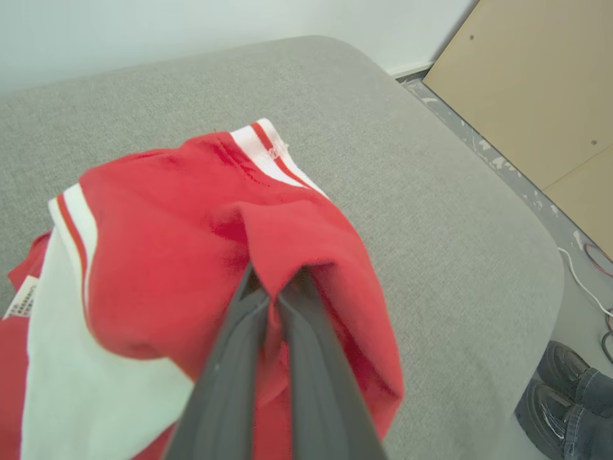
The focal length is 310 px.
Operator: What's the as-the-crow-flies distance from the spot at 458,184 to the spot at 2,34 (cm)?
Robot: 55.7 centimetres
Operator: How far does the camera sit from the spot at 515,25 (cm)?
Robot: 95.0 centimetres
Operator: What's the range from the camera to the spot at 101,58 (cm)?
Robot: 41.0 centimetres
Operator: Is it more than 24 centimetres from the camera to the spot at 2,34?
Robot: yes
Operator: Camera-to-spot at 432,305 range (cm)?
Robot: 28.2 centimetres
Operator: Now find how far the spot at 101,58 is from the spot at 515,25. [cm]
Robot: 109.3 centimetres
